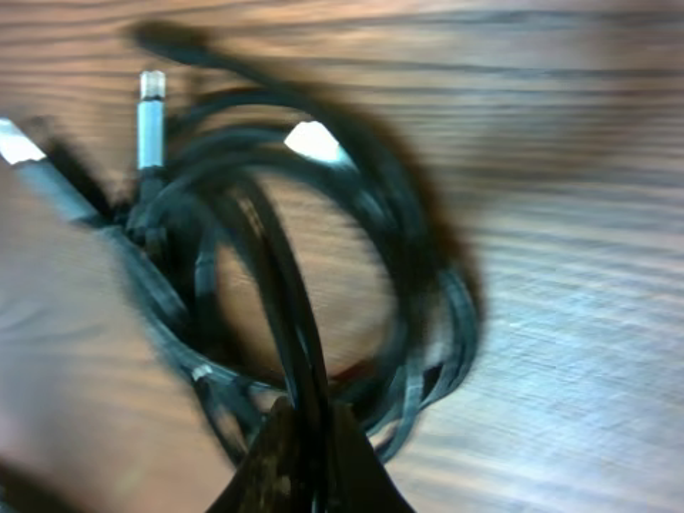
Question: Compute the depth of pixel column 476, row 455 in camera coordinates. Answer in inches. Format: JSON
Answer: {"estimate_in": 6.2}

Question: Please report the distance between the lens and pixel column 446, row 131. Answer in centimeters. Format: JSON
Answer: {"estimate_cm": 11.5}

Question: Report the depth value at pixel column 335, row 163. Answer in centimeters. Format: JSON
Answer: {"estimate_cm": 12.5}

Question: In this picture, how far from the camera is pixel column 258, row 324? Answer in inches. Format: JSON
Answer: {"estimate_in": 6.6}

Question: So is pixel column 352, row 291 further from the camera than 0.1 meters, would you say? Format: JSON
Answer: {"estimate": true}

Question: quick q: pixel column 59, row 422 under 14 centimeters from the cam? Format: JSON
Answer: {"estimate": false}

